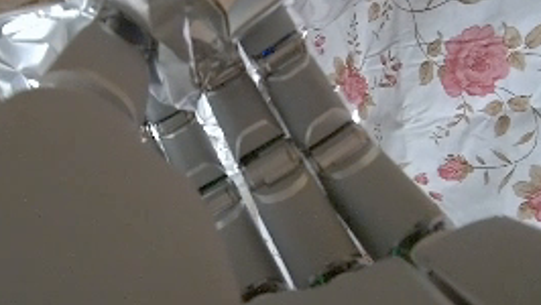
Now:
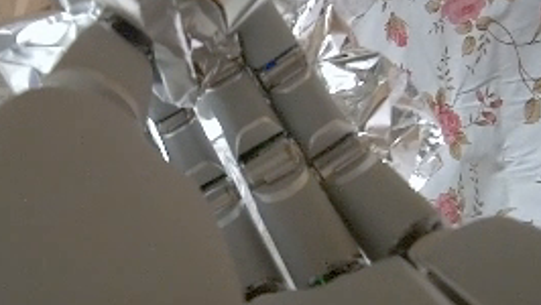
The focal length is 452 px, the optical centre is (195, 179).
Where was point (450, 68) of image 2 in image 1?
[358, 33]
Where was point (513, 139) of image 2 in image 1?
[410, 99]
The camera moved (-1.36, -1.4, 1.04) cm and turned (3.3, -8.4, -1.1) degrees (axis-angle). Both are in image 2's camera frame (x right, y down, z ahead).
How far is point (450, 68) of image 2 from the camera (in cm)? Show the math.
Match in image 1: (358, 33)
Lens distortion: small, but non-square pixels can throw off triangulation
Depth ≈ 65.2 cm
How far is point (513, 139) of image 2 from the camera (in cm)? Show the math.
Match in image 1: (410, 99)
Lens distortion: small, but non-square pixels can throw off triangulation
Depth ≈ 58.1 cm
